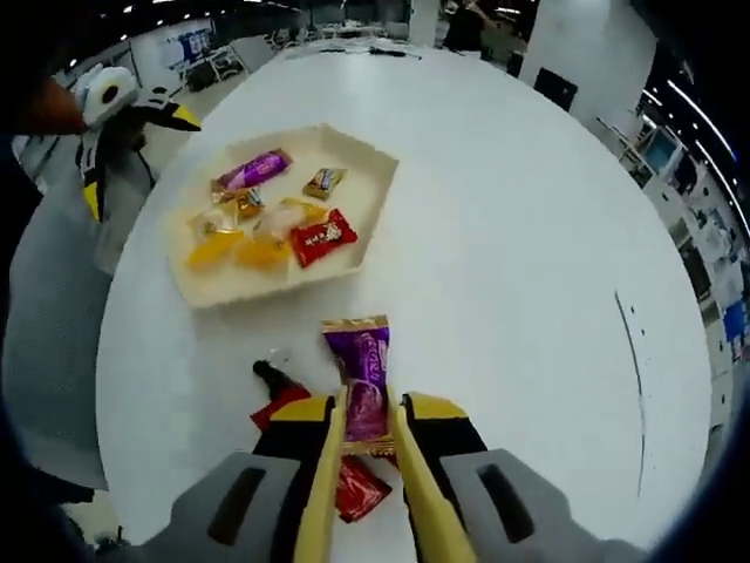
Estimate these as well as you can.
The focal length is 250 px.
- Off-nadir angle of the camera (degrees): 29
